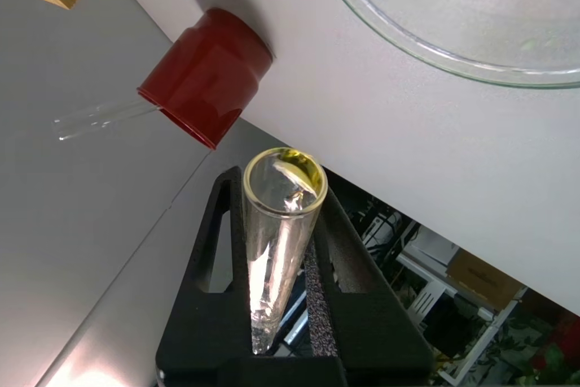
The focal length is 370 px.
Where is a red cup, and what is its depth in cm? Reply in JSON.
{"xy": [202, 81], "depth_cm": 27.5}
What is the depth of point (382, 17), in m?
0.112
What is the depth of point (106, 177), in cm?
52.2
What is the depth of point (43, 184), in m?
0.458
